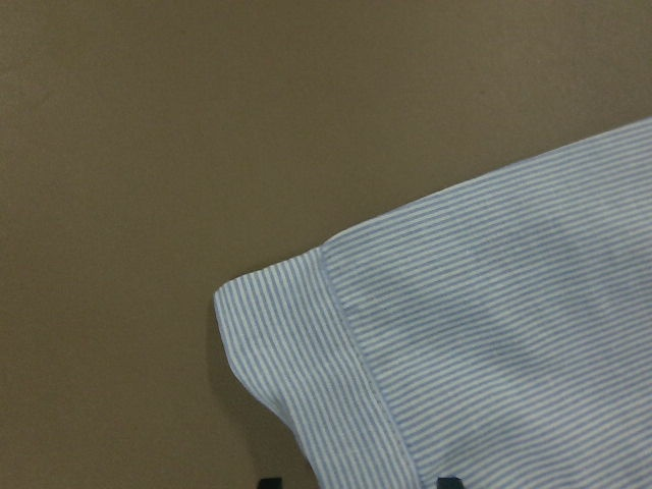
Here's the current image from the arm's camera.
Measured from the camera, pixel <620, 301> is 183 mm away.
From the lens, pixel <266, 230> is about 182 mm away.
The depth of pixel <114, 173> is 181 mm.
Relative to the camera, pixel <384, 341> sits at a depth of 174 mm.
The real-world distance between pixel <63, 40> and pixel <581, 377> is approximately 239 mm.
